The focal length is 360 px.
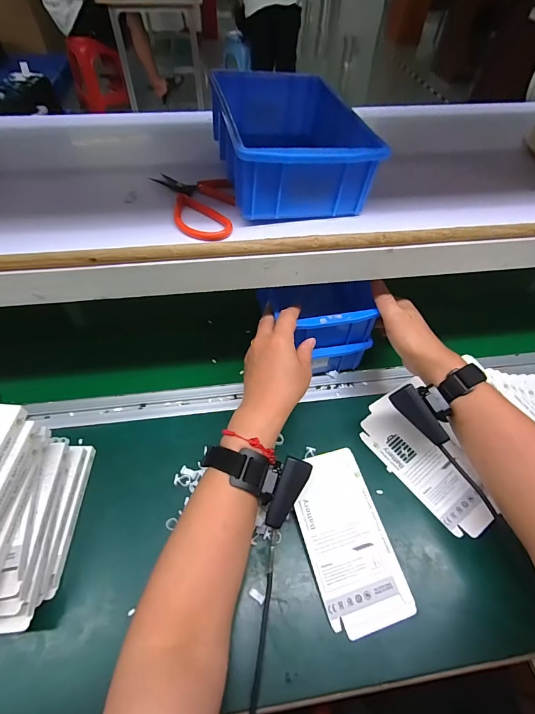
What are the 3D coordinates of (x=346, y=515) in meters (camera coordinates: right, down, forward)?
(0.087, 0.173, 0.390)

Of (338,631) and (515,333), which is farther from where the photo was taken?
(515,333)

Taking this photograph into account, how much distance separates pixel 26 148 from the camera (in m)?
0.48

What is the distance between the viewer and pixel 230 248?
332mm

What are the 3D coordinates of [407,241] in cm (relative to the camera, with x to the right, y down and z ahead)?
(13.5, -11.1, 35.1)

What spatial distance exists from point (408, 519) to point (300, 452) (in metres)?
0.14

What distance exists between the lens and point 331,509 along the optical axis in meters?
0.39

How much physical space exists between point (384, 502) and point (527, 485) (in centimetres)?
14.0

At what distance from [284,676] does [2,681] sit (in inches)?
9.88

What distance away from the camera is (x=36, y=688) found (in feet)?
1.04

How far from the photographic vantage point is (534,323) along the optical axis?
1096 mm

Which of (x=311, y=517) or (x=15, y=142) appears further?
(x=15, y=142)

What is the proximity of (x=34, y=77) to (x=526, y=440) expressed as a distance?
290.6cm

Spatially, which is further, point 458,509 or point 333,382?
point 333,382

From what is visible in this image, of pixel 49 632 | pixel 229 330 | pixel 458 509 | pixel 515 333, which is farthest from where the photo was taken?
pixel 515 333

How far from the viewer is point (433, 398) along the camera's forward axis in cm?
37.6

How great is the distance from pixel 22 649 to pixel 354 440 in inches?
15.42

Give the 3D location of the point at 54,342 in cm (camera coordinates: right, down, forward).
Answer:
(-41.8, -2.8, 71.3)

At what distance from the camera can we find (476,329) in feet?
4.25

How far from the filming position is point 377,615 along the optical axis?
0.34m

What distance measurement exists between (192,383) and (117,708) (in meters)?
0.46

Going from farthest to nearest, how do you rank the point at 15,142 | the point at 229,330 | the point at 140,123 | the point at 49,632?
the point at 229,330
the point at 140,123
the point at 15,142
the point at 49,632

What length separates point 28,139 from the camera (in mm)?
480
